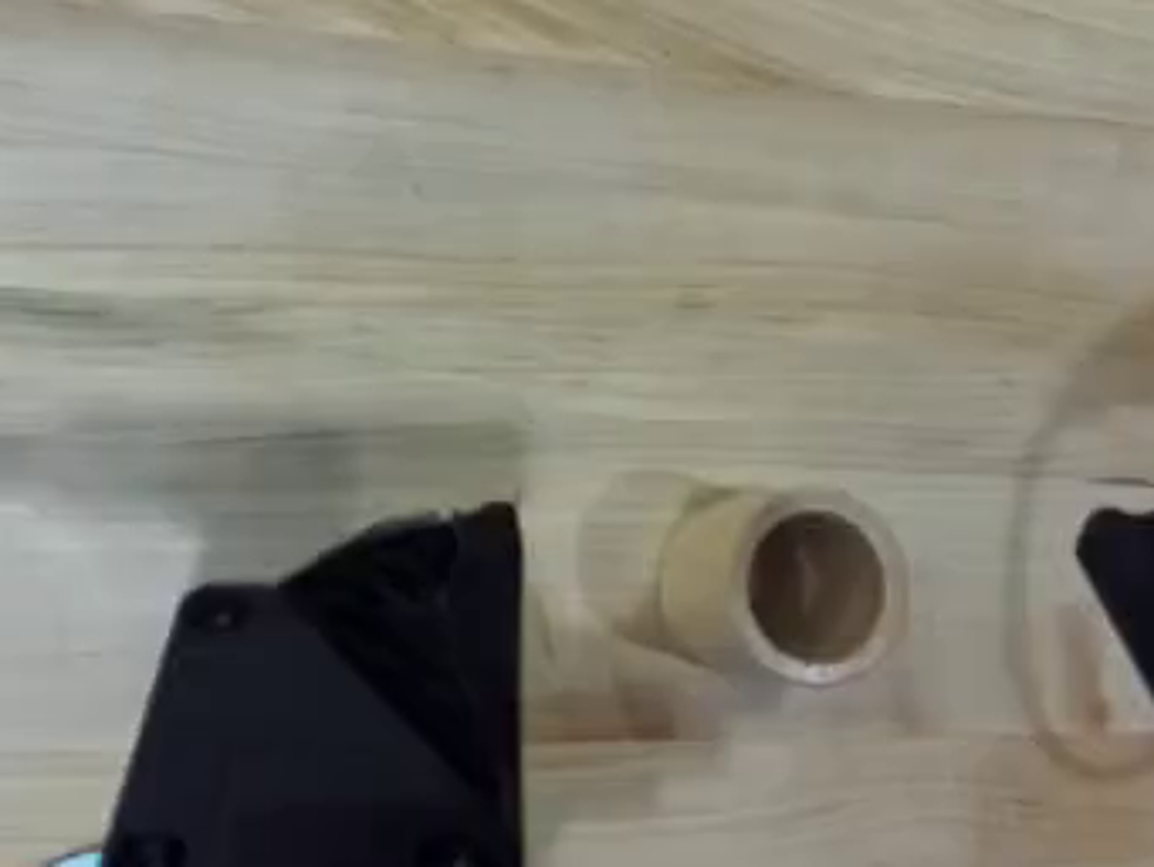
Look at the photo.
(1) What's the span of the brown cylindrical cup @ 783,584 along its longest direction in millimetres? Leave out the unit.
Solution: 78
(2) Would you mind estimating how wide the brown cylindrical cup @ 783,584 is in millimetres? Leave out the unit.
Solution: 52
